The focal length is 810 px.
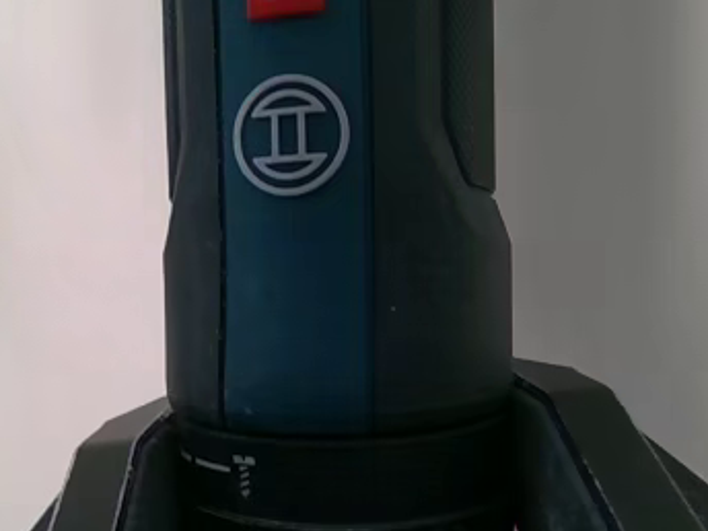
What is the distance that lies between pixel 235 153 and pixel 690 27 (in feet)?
0.25

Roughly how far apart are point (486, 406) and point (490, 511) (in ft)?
0.04

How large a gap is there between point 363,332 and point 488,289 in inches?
0.54

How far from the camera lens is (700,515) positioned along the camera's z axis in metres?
0.07

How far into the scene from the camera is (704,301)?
121 mm

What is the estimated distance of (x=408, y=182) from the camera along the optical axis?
7.8cm

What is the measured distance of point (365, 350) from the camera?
77 mm

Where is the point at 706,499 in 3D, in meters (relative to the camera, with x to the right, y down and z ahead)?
(0.029, 0.019, 0.068)

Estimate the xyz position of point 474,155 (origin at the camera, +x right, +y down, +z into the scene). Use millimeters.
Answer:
(11, -11, 81)

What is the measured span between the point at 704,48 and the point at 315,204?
74mm

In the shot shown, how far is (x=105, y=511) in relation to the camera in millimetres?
69

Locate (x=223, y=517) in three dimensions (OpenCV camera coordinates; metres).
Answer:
(-0.013, 0.026, 0.080)

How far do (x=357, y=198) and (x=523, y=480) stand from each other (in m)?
0.03

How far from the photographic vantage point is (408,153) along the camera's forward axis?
0.08 meters

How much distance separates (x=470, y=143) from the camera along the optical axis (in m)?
0.08

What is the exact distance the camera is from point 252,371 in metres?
0.08

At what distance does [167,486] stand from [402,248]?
34 mm

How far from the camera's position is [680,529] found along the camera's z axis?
65 mm
